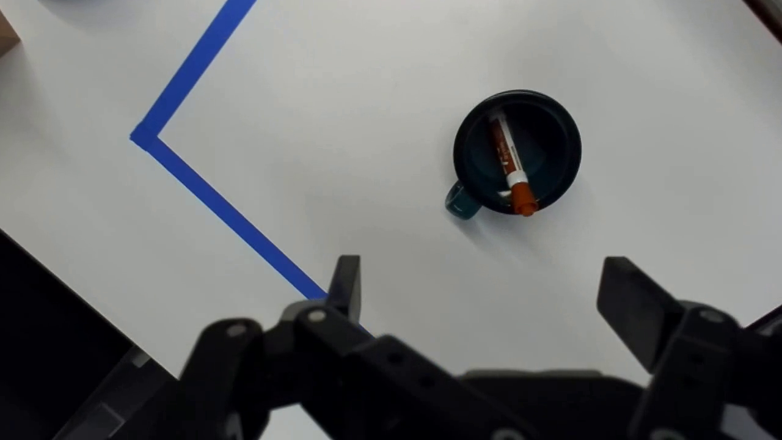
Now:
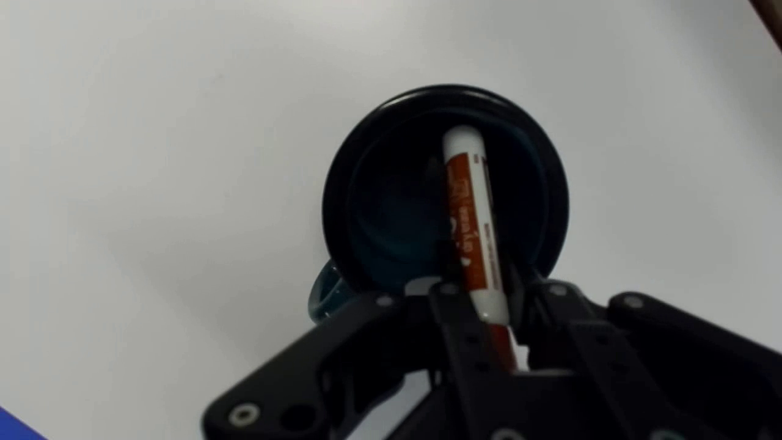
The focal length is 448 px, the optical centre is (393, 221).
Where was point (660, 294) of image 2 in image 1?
[680, 207]
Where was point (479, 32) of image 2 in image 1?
[547, 43]
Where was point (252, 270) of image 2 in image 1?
[413, 189]
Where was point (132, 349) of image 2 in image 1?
[351, 231]
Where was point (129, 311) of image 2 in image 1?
[349, 211]
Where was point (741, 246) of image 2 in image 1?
[746, 174]
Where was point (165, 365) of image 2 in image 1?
[367, 241]
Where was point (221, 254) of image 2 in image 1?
[396, 180]
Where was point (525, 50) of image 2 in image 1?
[578, 51]
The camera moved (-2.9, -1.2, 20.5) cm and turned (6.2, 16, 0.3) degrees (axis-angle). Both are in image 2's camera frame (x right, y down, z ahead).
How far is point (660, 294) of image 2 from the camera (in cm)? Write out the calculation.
Match in image 1: (680, 207)
Lens distortion: small
Without the rotation = (680, 207) rotated by (-6.2, -16, -0.3) degrees = (527, 254)
Shift in x = 527 − 660 = -133 px
Pixels from centre = 527 − 393 = 134 px
Depth = (focal length × move right − pixels from centre × move ahead) / shift = (448 × (-2.9) − 134 × 20.5) / (-133) = (-1299.2 − 2747) / (-133) = -4046.2 / (-133) = 30.4 cm
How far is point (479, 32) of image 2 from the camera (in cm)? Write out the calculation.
Match in image 1: (547, 43)
Lens distortion: small
Without the rotation = (547, 43) rotated by (-6.2, -16, -0.3) degrees = (413, 104)
Shift in y = 104 − 32 = 72 px
Pixels from centre = 104 − 221 = -117 px
Depth = (focal length × move down − pixels from centre × move ahead) / shift = (448 × (-1.2) − (-117) × 20.5) / 72 = (-537.6 − (-2398.5)) / 72 = 1860.9 / 72 = 25.8 cm
